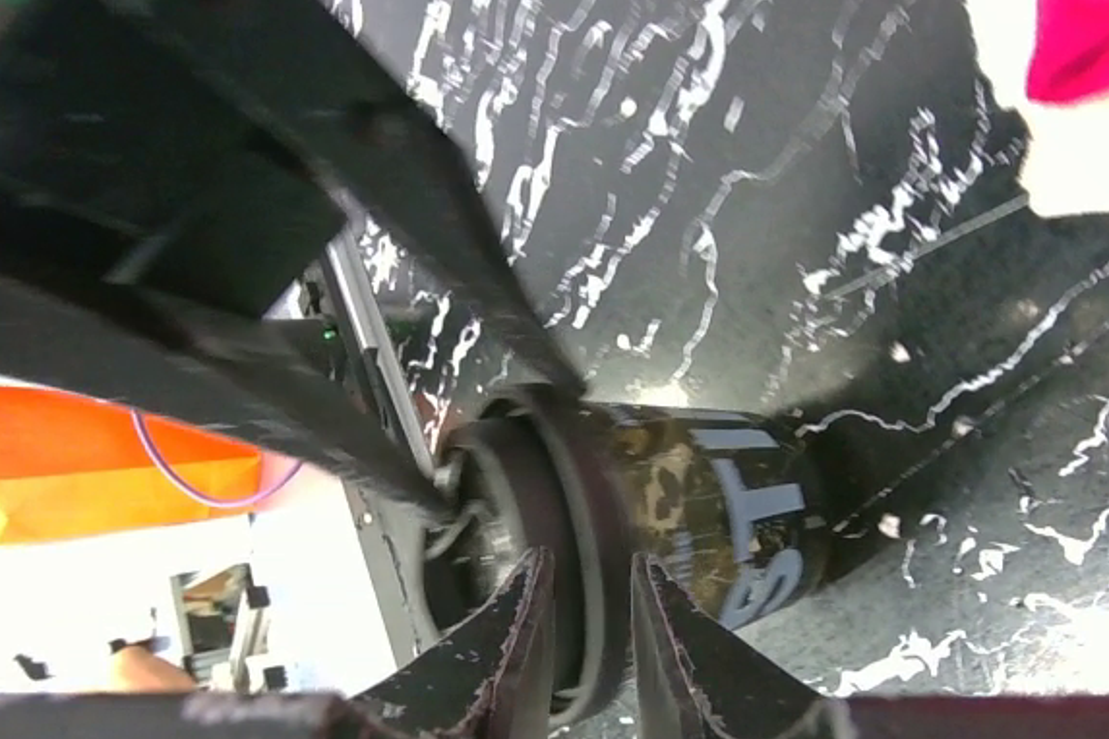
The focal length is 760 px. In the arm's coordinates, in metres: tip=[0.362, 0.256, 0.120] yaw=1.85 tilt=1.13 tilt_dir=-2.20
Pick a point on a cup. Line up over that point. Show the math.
Cup: pixel (749, 548)
Going straight down, the gripper lands at: (900, 517)
Gap right in the picture: about -0.015 m
Gap up in the picture: about -0.005 m
Picture right, in the arm's axes = (cos(yaw), sin(yaw)) = (cos(1.85), sin(1.85)) = (-0.276, 0.961)
Picture up, in the arm's axes = (-sin(yaw), cos(yaw)) = (-0.961, -0.276)
Move = gap right * picture right + gap up * picture up = -0.015 * (-0.276, 0.961) + (-0.005) * (-0.961, -0.276) = (0.009, -0.013) m
Target = tip + move = (0.362, 0.256) + (0.009, -0.013) = (0.371, 0.243) m
Length of the move = sqrt(0.009^2 + (-0.013)^2) = 0.016 m
Lined up before the move (within 0.02 m)? 0.016 < 0.02, so yes
